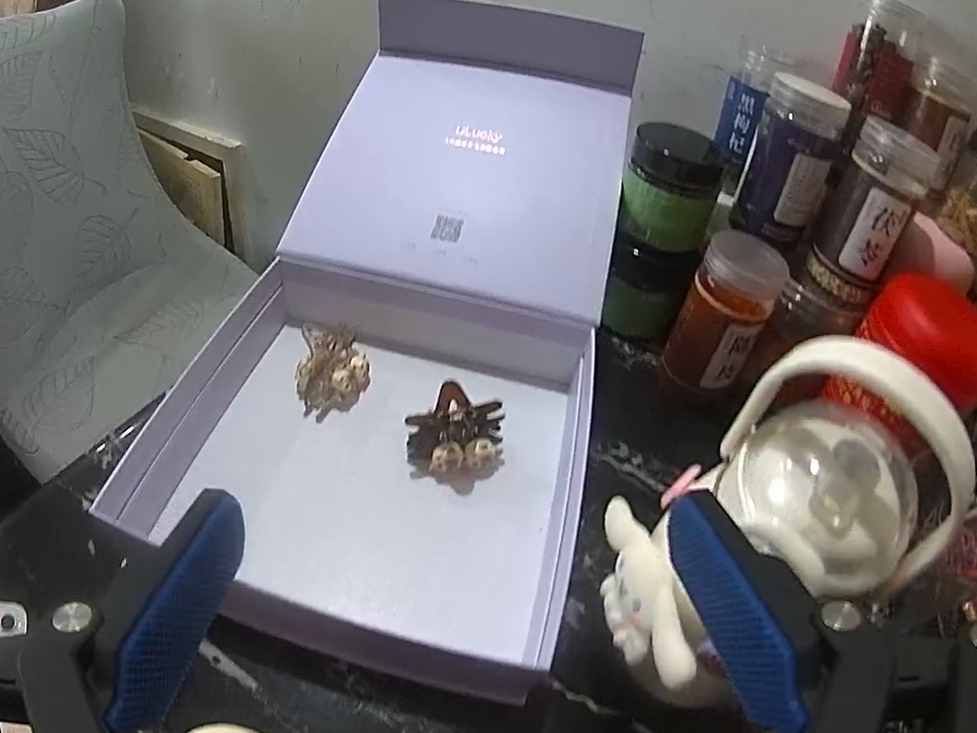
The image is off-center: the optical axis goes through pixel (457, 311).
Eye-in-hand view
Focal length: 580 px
Where is the white character bottle located with respect to the camera? Answer as x, y, z in inches, with axes x right, y down, z forward. (4.5, 2.3, 6.2)
